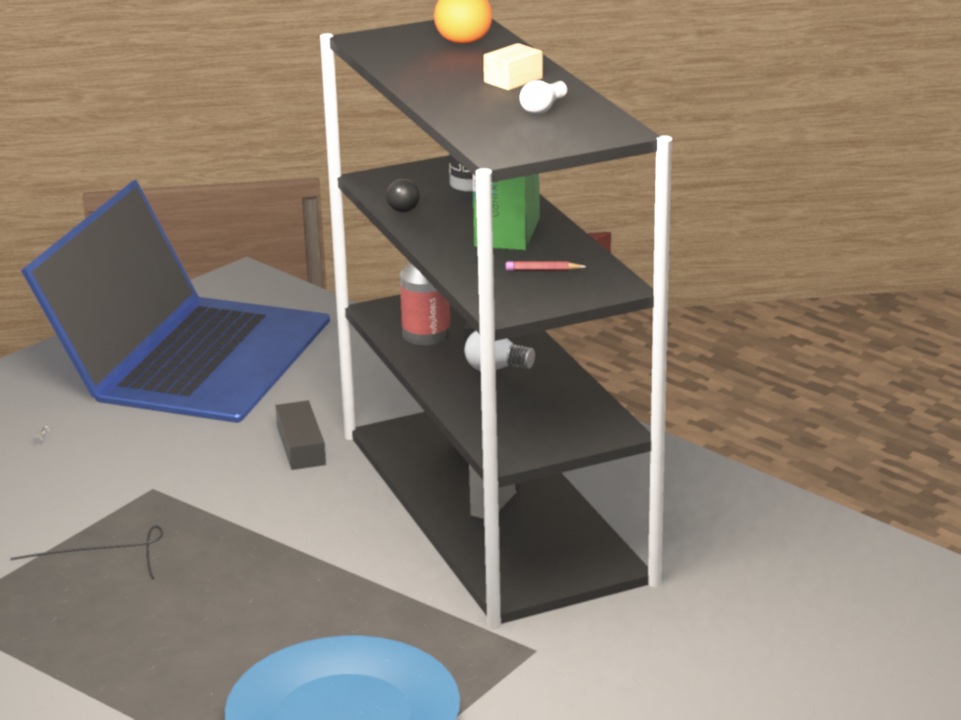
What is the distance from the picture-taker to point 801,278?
5.066m

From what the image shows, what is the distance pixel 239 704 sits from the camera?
7.101 ft

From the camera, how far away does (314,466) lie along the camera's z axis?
2636 millimetres

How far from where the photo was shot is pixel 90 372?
2801 millimetres

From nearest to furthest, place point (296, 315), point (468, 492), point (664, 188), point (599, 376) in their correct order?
point (664, 188) < point (468, 492) < point (296, 315) < point (599, 376)

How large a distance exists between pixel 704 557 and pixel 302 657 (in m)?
0.509

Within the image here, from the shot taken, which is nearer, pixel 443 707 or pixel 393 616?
pixel 443 707

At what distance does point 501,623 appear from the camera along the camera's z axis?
2312 mm

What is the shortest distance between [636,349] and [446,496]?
237.2 cm

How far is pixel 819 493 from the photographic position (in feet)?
13.971

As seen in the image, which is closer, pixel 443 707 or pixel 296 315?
pixel 443 707

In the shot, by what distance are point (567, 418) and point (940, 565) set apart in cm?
48.3

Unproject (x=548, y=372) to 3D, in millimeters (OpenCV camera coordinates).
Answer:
(82, 15, 2438)

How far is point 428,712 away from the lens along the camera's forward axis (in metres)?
2.153

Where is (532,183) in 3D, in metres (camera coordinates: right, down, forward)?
(0.060, -0.204, 2.331)

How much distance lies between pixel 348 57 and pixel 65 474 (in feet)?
2.236

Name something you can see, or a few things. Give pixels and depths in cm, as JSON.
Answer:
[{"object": "bulb", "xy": [502, 353], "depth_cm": 241.2}]

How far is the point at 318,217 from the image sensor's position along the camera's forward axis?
365.0 cm
